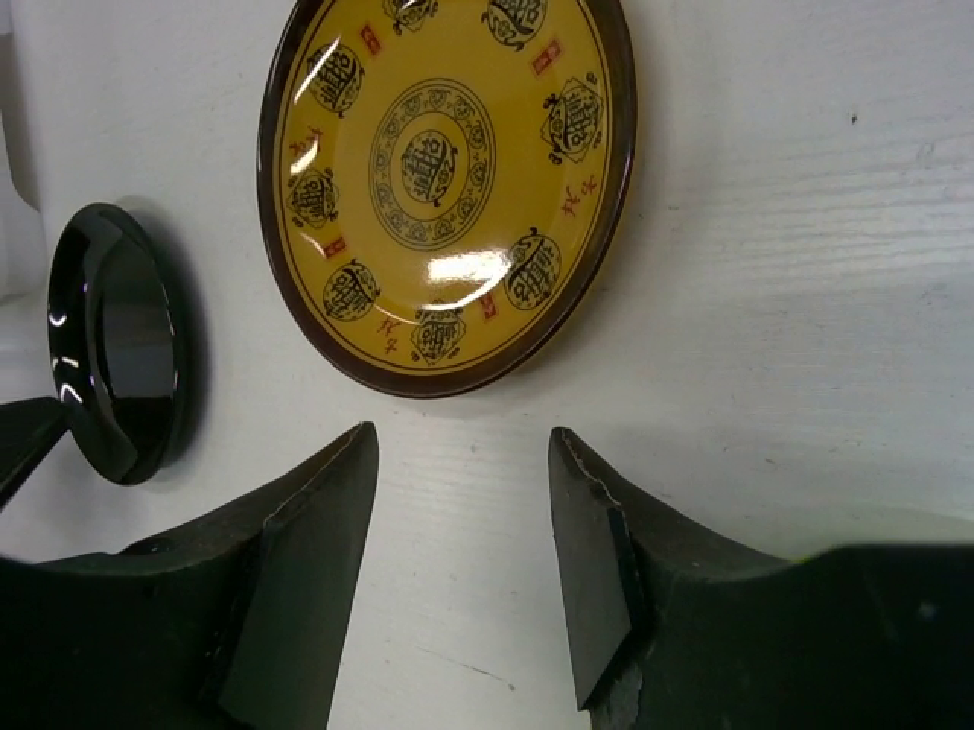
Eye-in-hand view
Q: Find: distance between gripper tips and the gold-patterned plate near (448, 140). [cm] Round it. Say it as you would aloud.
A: ten centimetres
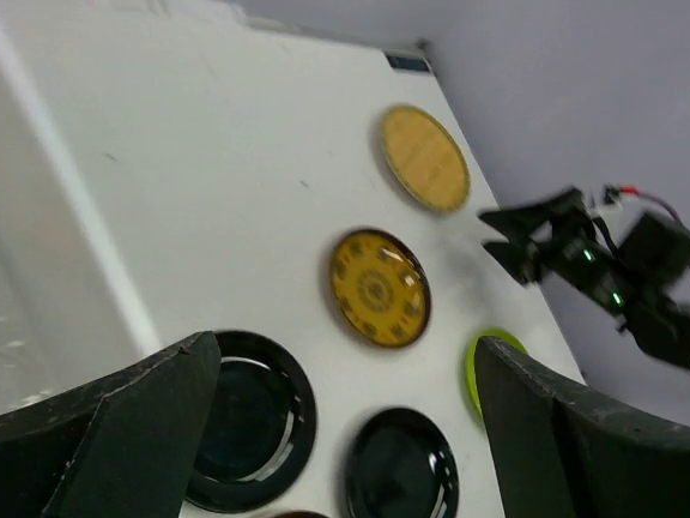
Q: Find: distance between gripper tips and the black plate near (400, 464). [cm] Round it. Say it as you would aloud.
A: thirty-eight centimetres
